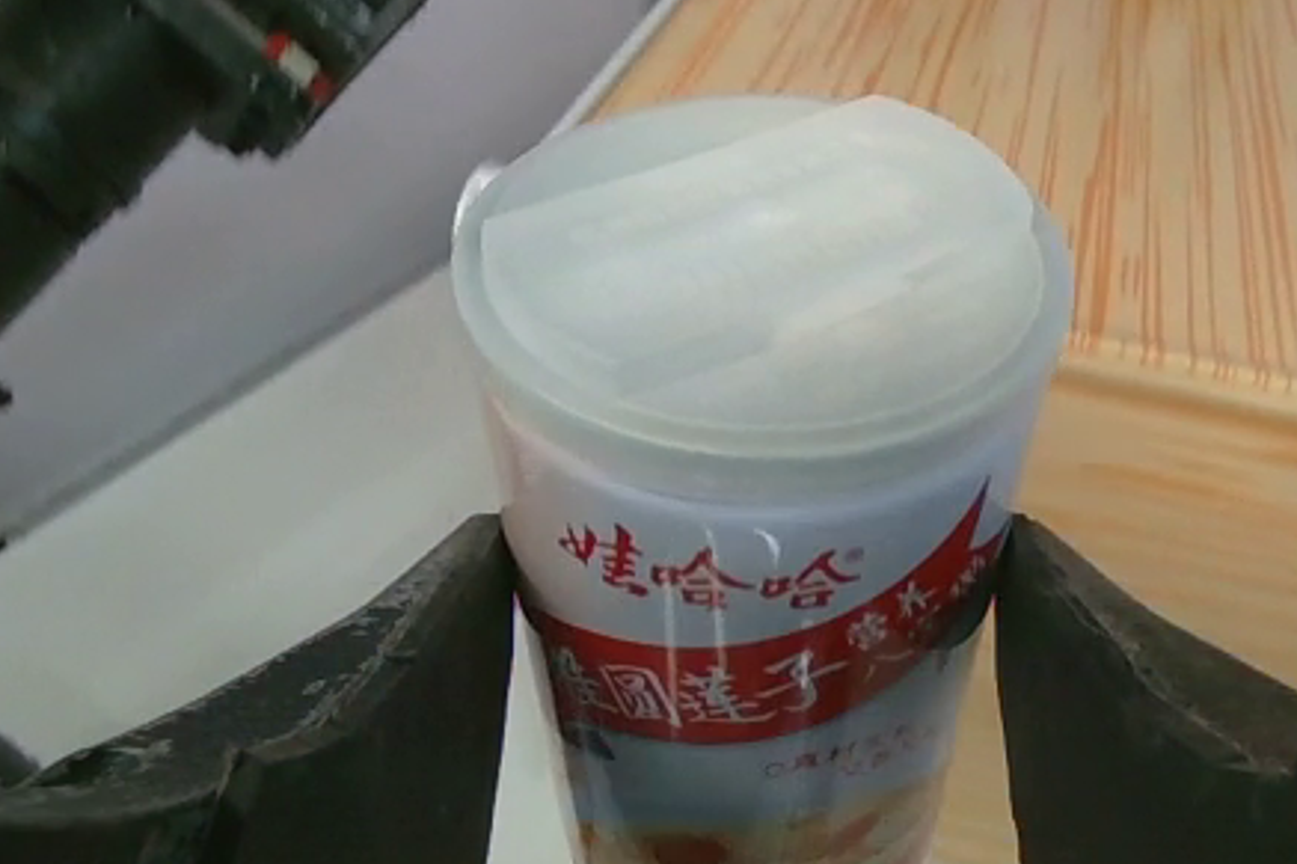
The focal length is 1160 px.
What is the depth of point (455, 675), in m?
0.111
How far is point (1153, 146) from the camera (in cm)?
40.1
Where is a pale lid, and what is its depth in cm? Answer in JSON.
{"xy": [820, 283], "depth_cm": 11.8}
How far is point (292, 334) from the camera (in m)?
0.817
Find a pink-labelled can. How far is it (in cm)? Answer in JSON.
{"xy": [770, 325], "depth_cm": 11.4}
